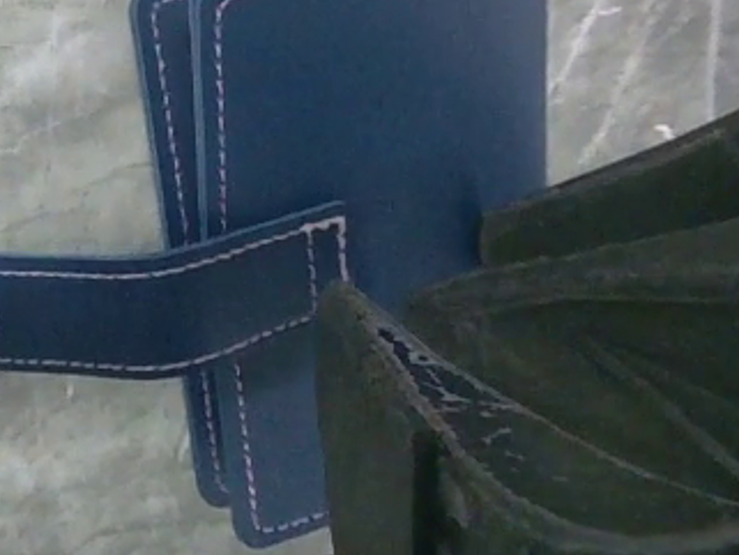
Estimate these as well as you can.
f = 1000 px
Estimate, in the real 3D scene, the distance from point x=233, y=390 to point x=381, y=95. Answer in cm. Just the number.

5.7

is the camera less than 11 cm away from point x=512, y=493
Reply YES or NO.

YES

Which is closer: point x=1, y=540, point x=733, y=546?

point x=733, y=546

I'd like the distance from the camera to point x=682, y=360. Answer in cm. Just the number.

14.2

